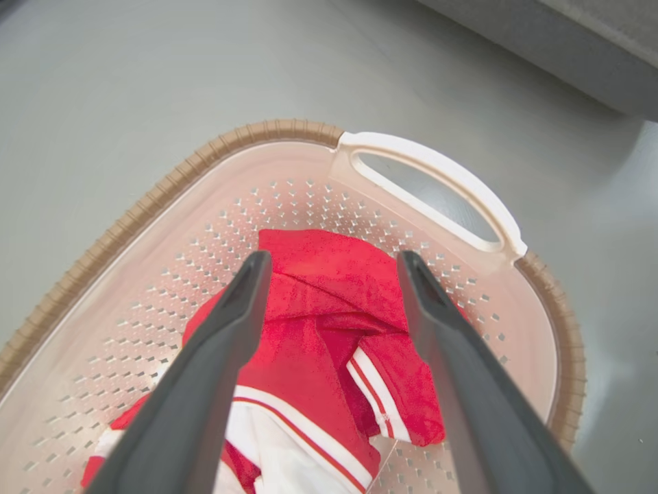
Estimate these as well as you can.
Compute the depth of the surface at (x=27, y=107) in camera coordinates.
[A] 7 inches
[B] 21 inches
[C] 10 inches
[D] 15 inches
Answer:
[D]
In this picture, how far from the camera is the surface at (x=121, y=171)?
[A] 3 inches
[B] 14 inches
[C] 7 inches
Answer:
[B]
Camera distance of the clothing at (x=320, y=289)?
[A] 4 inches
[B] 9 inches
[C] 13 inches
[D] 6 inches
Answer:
[B]
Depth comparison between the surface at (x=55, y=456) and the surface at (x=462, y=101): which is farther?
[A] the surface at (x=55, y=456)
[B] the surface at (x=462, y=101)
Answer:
[B]
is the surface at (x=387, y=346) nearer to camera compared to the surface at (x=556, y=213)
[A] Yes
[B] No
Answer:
[A]
